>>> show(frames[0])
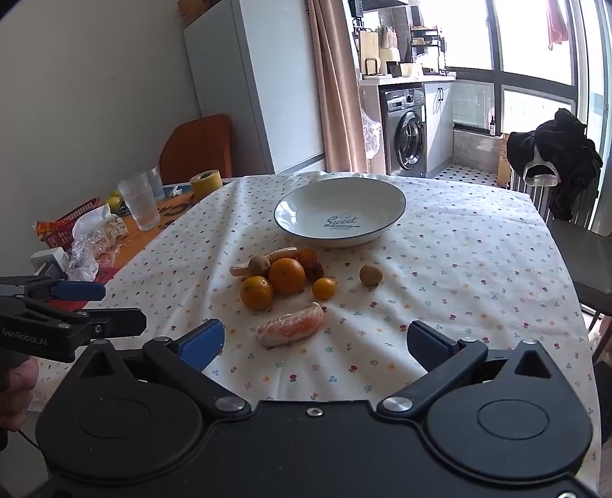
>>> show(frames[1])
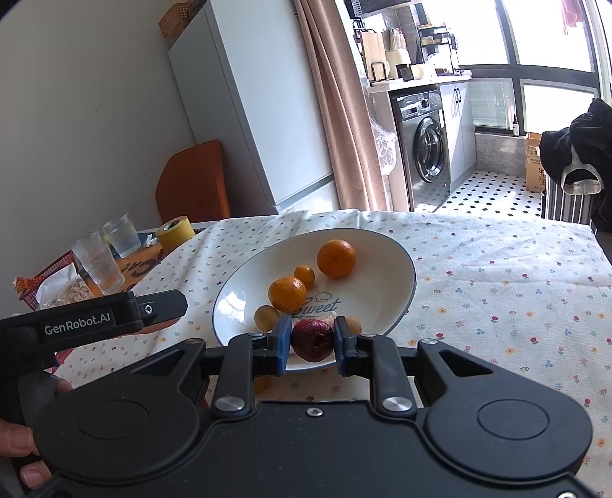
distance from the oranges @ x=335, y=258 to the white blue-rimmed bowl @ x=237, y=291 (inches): 5
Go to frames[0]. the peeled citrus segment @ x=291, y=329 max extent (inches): 3
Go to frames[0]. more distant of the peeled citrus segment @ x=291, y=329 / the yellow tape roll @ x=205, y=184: yellow tape roll
